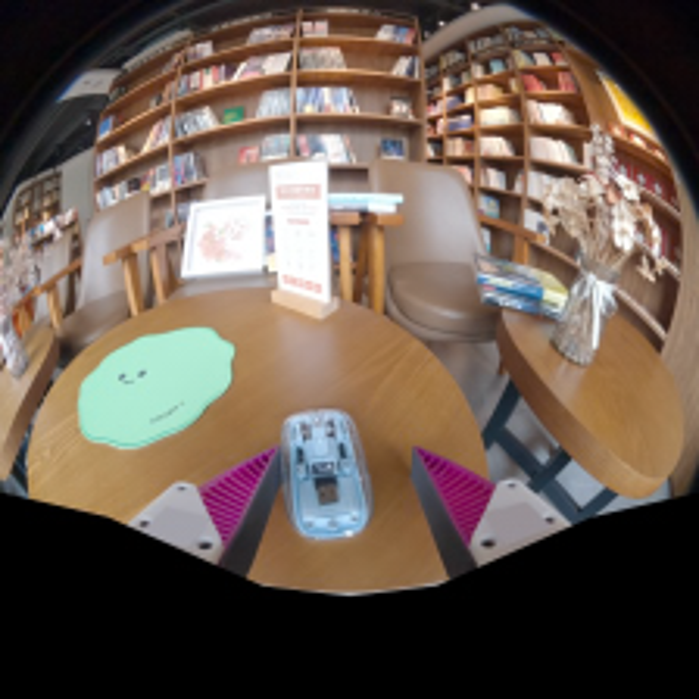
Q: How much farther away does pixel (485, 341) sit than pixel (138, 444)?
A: about 0.485 metres
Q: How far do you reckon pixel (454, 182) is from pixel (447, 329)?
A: about 0.720 metres
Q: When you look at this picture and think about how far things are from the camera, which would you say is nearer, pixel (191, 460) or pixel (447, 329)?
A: pixel (191, 460)
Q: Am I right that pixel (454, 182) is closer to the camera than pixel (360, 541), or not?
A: no
